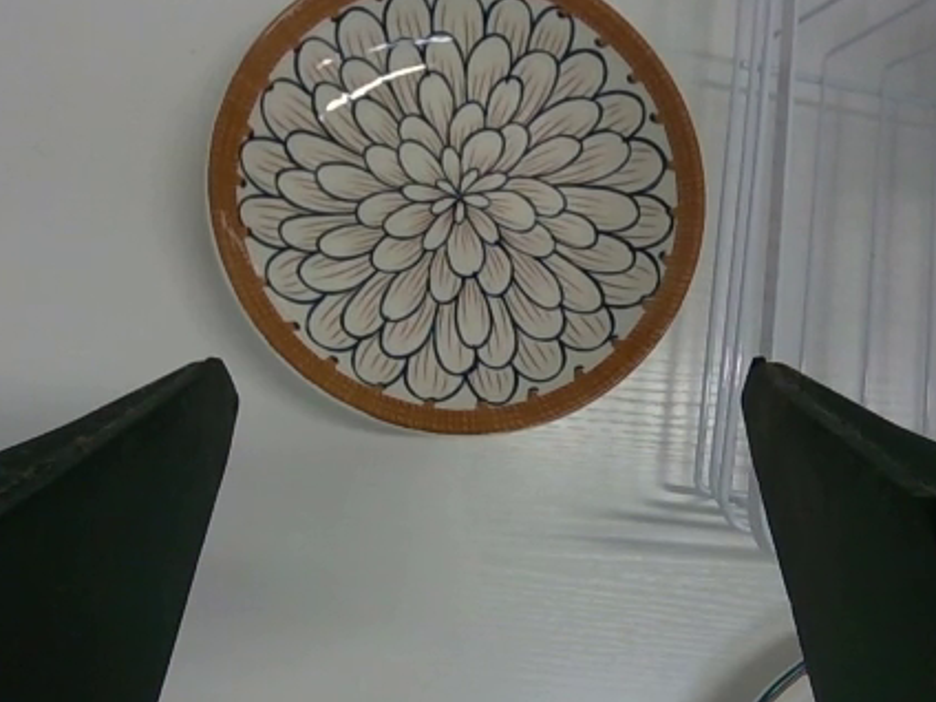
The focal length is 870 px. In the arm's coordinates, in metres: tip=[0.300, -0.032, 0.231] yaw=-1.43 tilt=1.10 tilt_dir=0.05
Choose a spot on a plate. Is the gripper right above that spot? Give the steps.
Plate: at (458, 190)
Where the gripper would land: (415, 429)
Gap right in the picture ≈ 0.019 m
Gap up in the picture ≈ 0.104 m
Picture right, in the arm's axes = (cos(yaw), sin(yaw)) = (cos(-1.43), sin(-1.43)) = (0.140, -0.990)
Picture up, in the arm's axes = (-sin(yaw), cos(yaw)) = (0.990, 0.140)
Move = gap right · picture right + gap up · picture up = 0.019 · (0.140, -0.990) + 0.104 · (0.990, 0.140) = (0.106, -0.004) m
Target = tip + move = (0.300, -0.032) + (0.106, -0.004) = (0.406, -0.036) m
Length of the move = √(0.106² + (-0.004)²) = 0.106 m
Lined up (within 0.02 m)? 0.106 ≥ 0.02, so no
